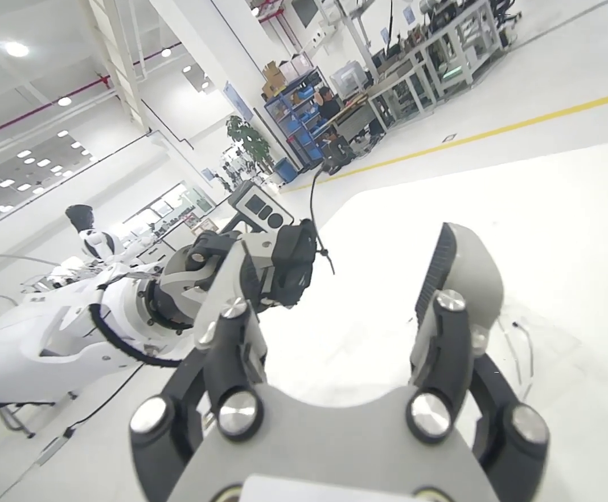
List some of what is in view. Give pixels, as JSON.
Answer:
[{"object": "zip tie", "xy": [324, 252]}]

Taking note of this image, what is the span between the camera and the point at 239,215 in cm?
27.8

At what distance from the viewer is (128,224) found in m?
6.13

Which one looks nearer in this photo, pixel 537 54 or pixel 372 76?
pixel 537 54

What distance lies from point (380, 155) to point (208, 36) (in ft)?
11.50

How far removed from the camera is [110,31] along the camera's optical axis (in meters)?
4.79

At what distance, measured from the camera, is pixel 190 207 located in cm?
630.6

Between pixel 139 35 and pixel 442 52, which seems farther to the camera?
pixel 139 35

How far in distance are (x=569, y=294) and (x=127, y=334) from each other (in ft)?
1.39

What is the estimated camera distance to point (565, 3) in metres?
2.77

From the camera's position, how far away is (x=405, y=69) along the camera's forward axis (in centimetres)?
335.3

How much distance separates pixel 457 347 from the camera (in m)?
0.07

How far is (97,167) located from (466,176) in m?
7.48

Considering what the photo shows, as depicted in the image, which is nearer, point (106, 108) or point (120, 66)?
point (120, 66)

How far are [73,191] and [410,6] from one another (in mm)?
7197

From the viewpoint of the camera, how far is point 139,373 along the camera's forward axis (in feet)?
9.32

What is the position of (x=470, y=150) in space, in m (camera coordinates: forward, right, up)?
(1.932, 1.432, 0.863)

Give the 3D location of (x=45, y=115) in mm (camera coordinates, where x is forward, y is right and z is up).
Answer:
(5798, -5198, 2803)
